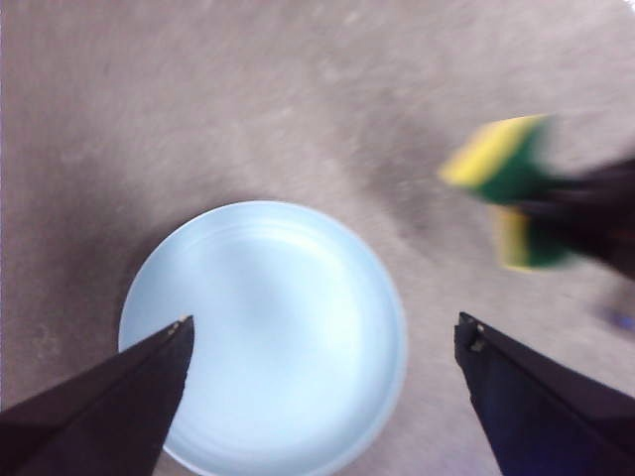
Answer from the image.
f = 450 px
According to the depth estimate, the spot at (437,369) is 37.1 centimetres from the camera.
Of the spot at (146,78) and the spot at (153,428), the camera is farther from the spot at (146,78).
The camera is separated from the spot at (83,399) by 8.5 centimetres.
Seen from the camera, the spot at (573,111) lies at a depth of 56.9 centimetres.
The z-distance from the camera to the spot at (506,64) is 56.1 centimetres.
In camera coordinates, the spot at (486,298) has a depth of 41.2 centimetres.
